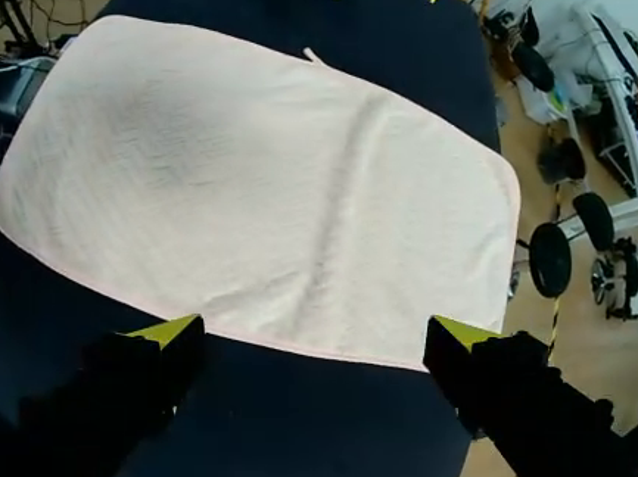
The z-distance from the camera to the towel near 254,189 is 322 mm.
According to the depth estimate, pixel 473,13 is 503 mm from the camera.
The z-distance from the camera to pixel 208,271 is 294 mm.
